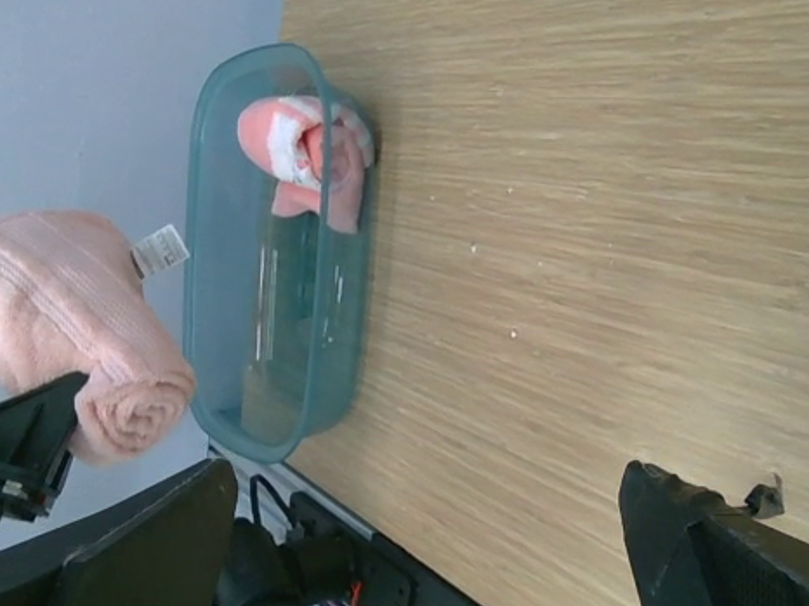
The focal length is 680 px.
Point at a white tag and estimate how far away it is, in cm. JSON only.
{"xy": [162, 250], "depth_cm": 47.1}
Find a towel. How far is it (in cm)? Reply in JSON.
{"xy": [35, 292], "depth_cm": 43.9}
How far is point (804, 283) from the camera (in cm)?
34.6
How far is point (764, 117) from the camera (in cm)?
35.5
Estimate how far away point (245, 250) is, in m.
0.75
